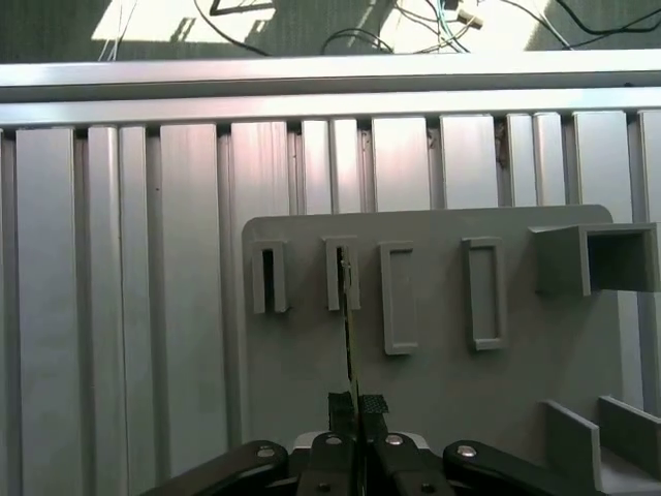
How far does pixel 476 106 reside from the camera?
235 millimetres

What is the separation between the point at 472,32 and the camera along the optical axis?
3.597 ft

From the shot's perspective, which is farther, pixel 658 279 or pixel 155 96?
pixel 155 96

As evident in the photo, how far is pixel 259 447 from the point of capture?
10.6cm

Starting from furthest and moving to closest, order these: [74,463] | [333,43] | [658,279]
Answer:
1. [333,43]
2. [74,463]
3. [658,279]

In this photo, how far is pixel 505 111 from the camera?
235mm

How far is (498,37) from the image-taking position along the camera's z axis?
1100 millimetres

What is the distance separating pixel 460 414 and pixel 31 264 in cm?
25.0

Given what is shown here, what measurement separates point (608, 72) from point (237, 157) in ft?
0.728

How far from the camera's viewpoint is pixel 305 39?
1.080 metres

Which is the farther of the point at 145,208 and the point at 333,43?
the point at 333,43

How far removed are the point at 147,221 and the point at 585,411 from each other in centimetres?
26.4

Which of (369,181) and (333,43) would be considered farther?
(333,43)

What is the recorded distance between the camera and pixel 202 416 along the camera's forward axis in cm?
22.4

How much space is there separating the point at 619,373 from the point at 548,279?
0.233ft

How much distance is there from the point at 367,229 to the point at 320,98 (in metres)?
0.080

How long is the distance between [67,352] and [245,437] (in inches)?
4.26

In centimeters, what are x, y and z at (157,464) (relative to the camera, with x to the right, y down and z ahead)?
(-9.4, 11.5, 22.2)

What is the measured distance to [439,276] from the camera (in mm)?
222

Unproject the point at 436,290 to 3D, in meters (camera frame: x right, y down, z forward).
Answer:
(0.058, 0.020, 0.221)

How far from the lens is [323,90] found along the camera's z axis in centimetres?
23.4

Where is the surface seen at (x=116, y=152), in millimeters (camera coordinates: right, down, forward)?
(-120, -57, 229)

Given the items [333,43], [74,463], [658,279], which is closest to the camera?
[658,279]
